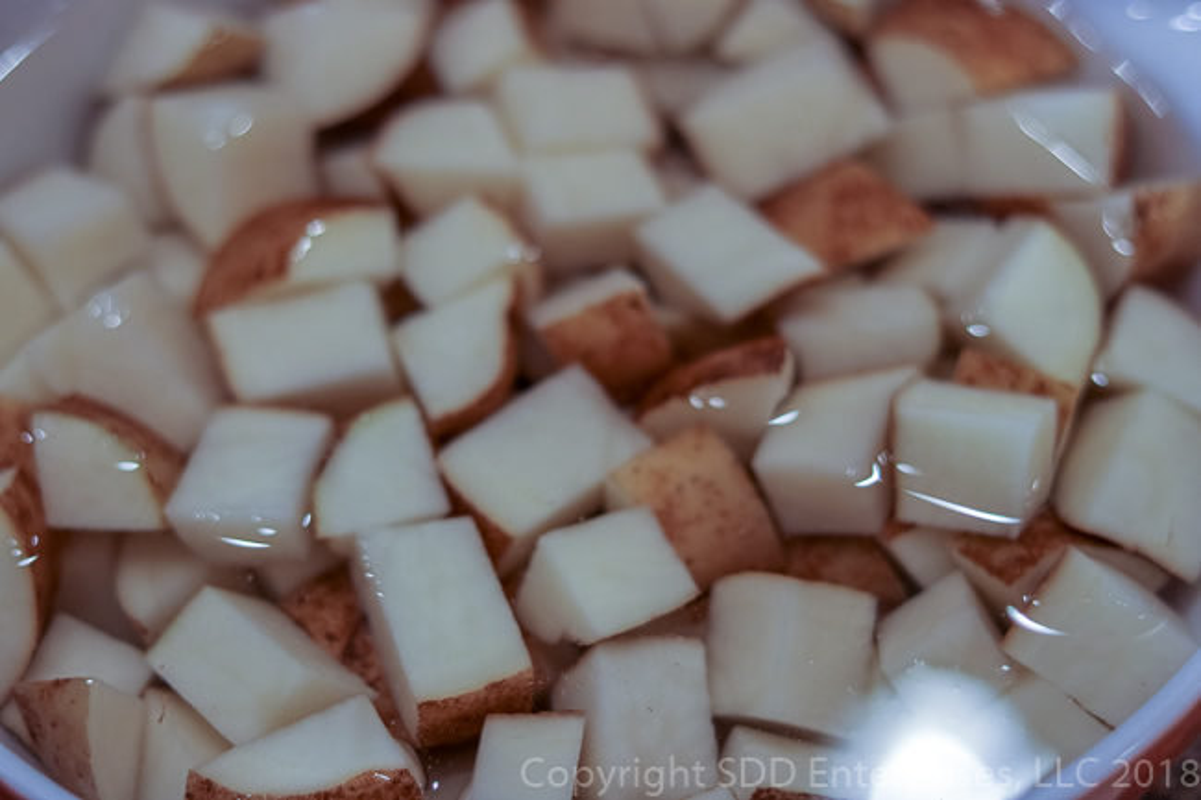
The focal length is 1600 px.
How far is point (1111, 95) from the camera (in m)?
0.224
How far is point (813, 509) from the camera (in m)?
0.205
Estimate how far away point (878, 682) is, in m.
0.193
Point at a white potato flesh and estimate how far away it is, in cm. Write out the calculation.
Location: (248, 666)
Opposite edges: (159, 638), (372, 693)
Span in the image = sqrt((372 - 159)**2 + (693 - 638)**2) = 220 px
Actual span ~ 2.6 cm
Depth = focal length * actual span / span in the image = 1600 * 2.6 / 220 = 18.9 cm
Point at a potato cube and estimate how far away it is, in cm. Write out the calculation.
Location: (442, 629)
Opposite edges: (403, 525), (479, 732)
Span in the image = sqrt((479 - 403)**2 + (732 - 525)**2) = 221 px
Actual span ~ 2.6 cm
Depth = focal length * actual span / span in the image = 1600 * 2.6 / 221 = 18.8 cm
